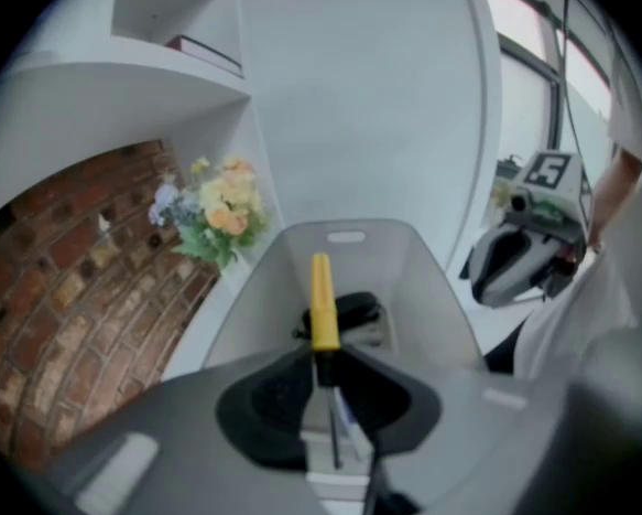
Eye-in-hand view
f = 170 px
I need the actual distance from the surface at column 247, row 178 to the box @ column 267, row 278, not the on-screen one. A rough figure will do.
~21 cm

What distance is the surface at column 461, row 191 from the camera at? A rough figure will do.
~56 cm

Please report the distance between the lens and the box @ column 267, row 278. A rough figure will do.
~26 cm

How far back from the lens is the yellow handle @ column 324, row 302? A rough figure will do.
~12 cm

